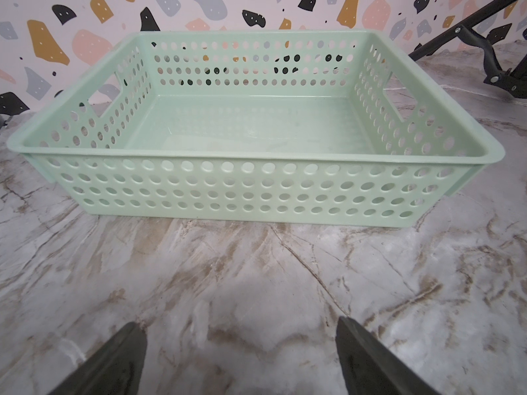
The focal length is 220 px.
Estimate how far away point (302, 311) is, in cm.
16.1
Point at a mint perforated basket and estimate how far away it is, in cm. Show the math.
Pixel: (236, 191)
Endpoints: (35, 115), (490, 133)
Apparent size = sqrt((490 - 35)**2 + (133 - 115)**2) = 455 px
True size ~ 33.2 cm
Distance = focal length * true size / apparent size = 220 * 33.2 / 455 = 16.1 cm
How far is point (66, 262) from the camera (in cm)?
18.6
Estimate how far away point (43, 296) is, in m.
0.170
